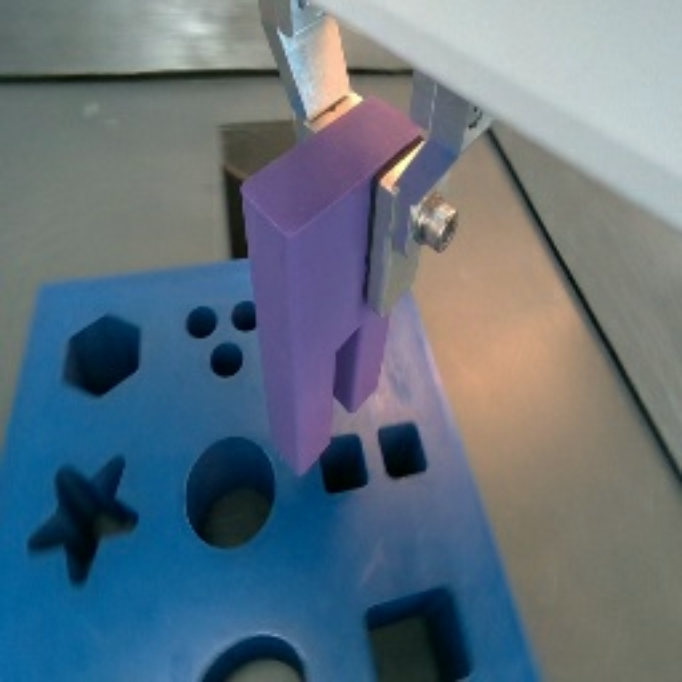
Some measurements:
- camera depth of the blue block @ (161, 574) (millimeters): 180
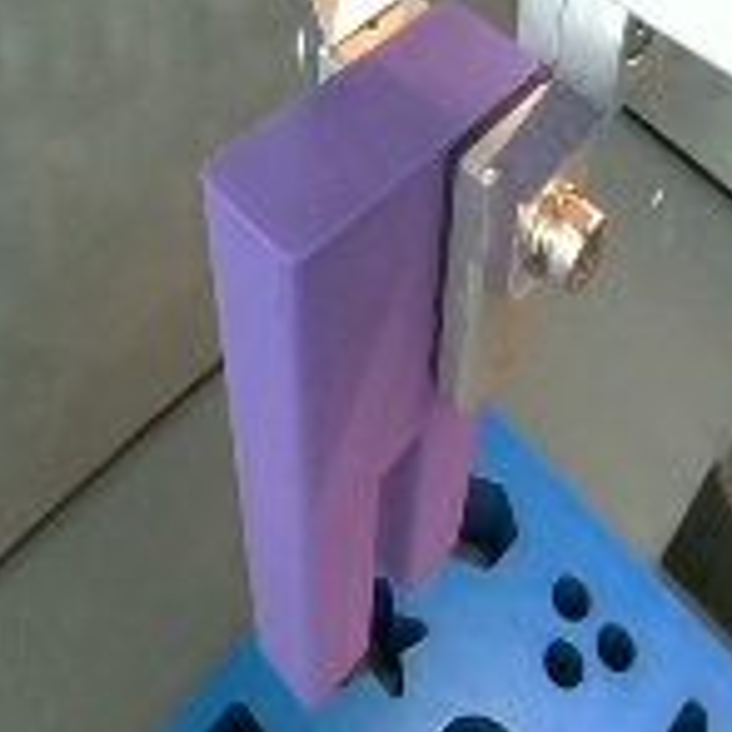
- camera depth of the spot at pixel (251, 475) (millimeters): 146
